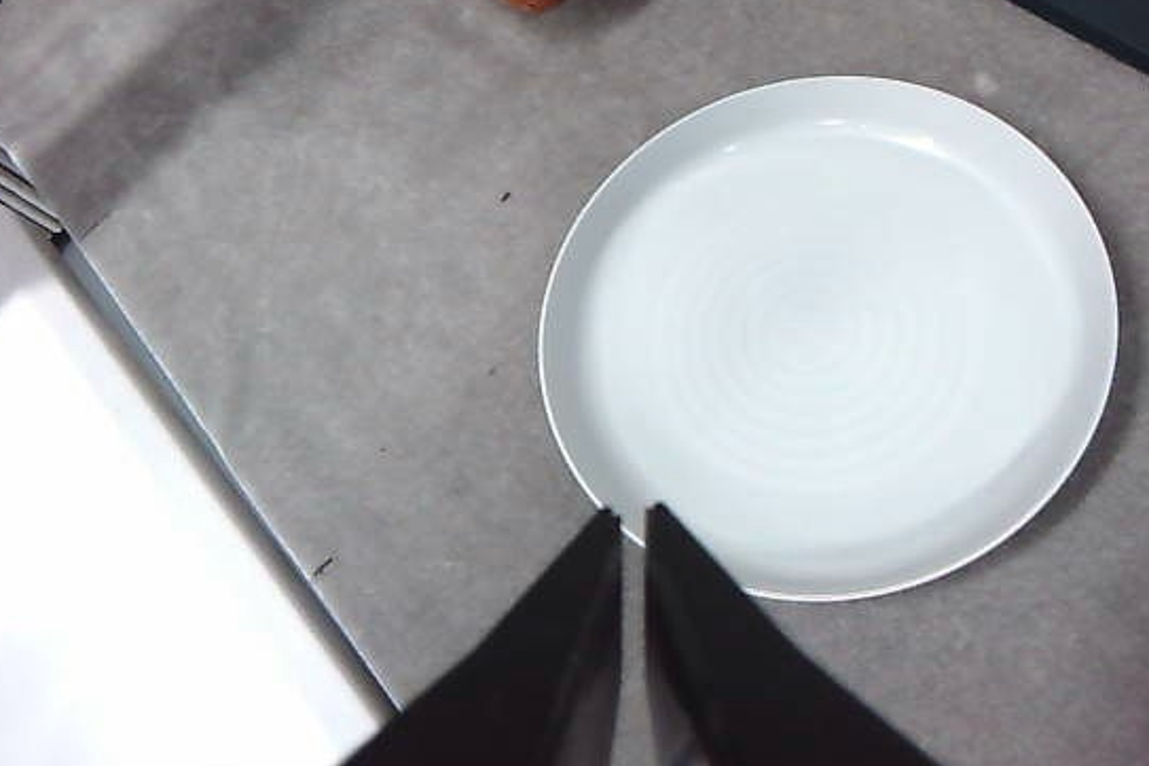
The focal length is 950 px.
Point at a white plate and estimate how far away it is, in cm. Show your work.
Pixel: (830, 320)
Endpoints: (540, 338), (1116, 338)
Apparent size = 1116 - 540 = 576 px
Actual size ≈ 18.4 cm
Depth = focal length * actual size / apparent size = 950 * 18.4 / 576 = 30.3 cm
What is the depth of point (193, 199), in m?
0.444
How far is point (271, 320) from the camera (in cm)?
40.1
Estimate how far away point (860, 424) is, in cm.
30.8
